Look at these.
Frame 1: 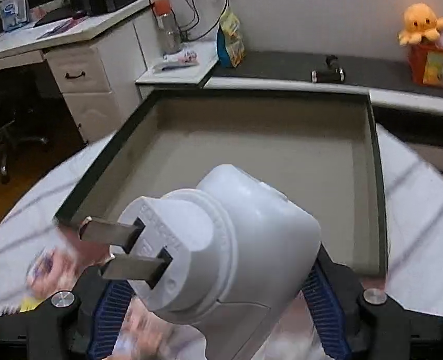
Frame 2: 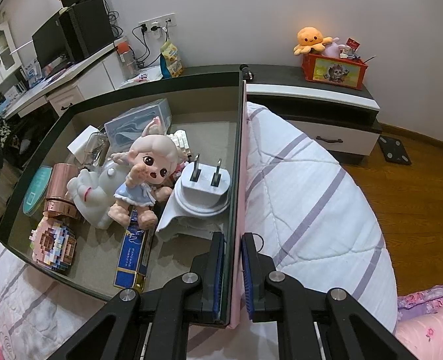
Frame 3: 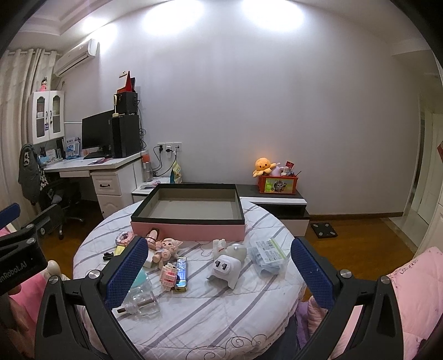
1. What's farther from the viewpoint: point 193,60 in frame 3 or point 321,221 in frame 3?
point 321,221 in frame 3
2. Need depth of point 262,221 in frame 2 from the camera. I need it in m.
0.159
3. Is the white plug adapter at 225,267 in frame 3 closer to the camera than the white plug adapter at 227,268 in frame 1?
Nope
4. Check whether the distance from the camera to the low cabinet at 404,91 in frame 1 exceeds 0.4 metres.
Yep
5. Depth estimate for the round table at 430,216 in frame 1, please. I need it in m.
0.267
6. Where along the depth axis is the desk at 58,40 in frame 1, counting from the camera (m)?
1.039
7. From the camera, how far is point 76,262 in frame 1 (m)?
0.286
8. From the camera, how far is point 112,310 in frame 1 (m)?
0.080
